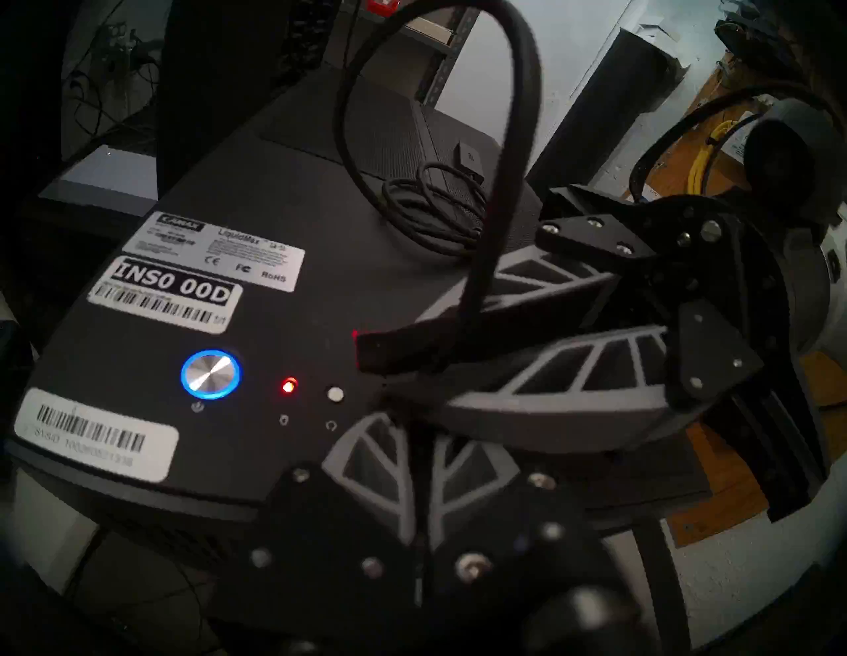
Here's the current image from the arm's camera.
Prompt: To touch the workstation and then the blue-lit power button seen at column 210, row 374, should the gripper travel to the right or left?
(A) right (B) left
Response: (B) left

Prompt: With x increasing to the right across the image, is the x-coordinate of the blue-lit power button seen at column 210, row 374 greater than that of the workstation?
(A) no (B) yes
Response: (A) no

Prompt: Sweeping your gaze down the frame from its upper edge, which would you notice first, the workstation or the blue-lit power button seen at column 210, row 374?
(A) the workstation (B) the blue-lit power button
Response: (A) the workstation

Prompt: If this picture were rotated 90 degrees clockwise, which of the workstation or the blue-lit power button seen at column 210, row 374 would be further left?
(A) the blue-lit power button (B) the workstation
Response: (A) the blue-lit power button

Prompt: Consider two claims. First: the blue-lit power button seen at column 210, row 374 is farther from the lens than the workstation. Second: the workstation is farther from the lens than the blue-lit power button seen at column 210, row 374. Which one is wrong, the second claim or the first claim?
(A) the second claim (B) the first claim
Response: (B) the first claim

